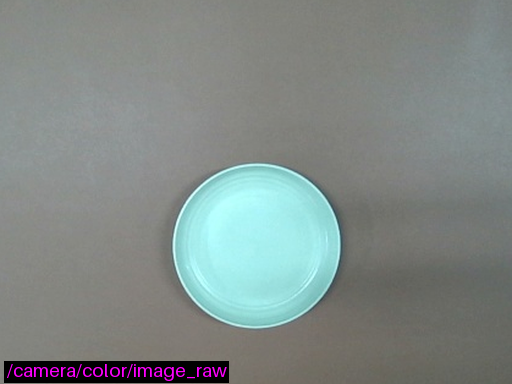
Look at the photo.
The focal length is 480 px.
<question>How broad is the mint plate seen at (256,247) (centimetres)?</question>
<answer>20.2</answer>
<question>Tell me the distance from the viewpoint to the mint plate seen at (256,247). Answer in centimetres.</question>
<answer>58.8</answer>
